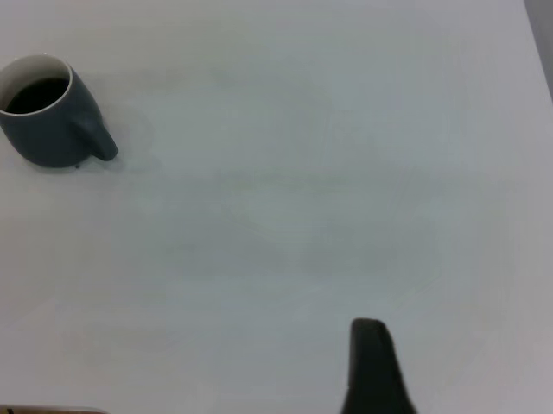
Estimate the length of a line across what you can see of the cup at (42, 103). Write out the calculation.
Real size ≈ 11.3 cm
Opposite edges: (22, 58), (72, 166)
Size in the image = √((72 - 22)² + (166 - 58)²) = 119 px
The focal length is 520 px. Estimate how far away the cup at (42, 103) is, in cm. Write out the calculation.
Distance = focal length × real size / size in the image = 520 × 11.3 / 119 = 49.4 cm
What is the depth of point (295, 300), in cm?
47.6
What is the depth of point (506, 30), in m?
0.639
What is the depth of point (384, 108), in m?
0.580
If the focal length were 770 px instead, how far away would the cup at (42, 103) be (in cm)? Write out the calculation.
Distance = focal length × real size / size in the image = 770 × 11.3 / 119 = 73.1 cm
